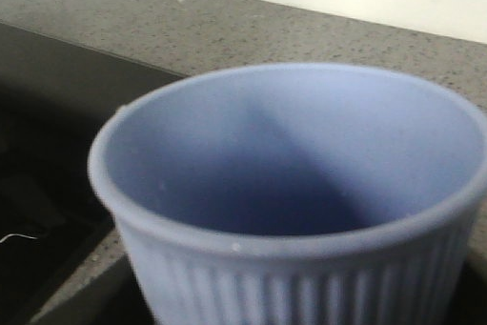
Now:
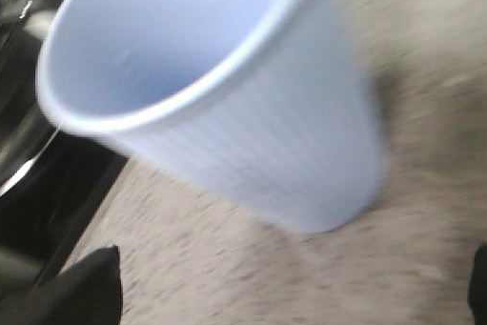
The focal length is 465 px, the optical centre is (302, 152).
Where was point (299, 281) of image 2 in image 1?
out of view
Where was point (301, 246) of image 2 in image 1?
out of view
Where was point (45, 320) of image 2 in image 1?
on the gripper
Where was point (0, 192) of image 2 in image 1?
out of view
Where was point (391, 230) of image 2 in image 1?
out of view
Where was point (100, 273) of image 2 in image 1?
on the gripper
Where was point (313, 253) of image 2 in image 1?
out of view
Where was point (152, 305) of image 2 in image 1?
out of view
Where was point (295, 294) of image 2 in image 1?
out of view
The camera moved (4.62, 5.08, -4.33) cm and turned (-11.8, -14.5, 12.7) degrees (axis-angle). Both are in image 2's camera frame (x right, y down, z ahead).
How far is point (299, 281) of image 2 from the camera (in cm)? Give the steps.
Same point in image 1: out of view, so can't triangulate
Depth ≈ 18.6 cm
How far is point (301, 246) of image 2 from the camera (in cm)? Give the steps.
Same point in image 1: out of view, so can't triangulate
Depth ≈ 19.3 cm
